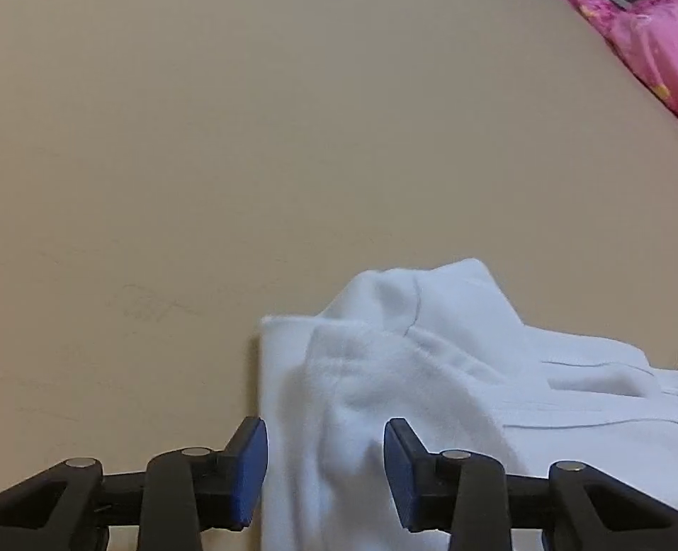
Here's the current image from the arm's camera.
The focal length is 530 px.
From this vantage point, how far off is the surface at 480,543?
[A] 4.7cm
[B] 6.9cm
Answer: [B]
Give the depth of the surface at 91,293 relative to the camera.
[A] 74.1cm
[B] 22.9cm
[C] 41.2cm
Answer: [B]
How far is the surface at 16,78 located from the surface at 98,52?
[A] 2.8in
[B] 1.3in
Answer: [A]
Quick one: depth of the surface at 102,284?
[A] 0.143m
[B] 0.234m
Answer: [B]
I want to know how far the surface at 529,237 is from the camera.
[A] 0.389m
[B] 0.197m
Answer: [A]
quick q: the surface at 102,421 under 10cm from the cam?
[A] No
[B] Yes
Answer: [A]
